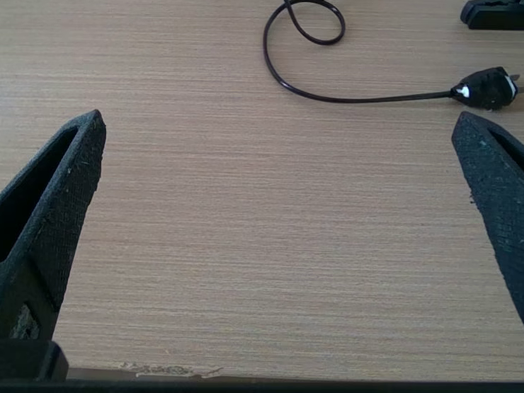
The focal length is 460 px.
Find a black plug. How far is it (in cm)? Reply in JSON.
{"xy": [486, 90], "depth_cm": 33.5}
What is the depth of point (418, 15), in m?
0.405
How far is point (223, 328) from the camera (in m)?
0.252
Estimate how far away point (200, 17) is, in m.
0.405
